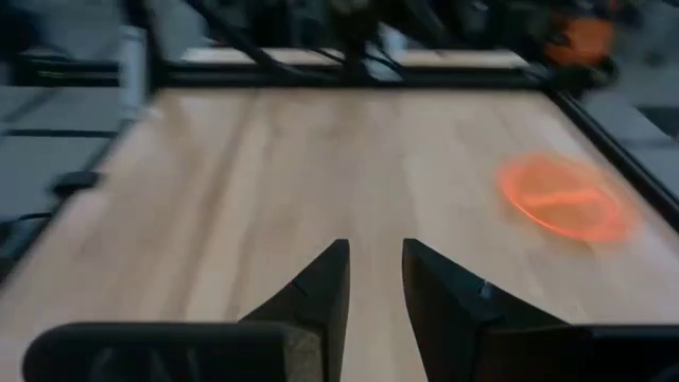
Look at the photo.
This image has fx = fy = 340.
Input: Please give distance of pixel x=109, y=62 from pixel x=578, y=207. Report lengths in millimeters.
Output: 767 millimeters
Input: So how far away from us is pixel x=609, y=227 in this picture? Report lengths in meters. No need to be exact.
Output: 0.37 meters
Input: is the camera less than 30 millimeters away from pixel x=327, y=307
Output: no
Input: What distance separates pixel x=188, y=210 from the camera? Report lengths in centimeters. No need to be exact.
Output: 38 centimeters
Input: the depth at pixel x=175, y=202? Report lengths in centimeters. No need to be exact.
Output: 39 centimeters
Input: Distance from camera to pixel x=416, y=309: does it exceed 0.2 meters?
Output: no
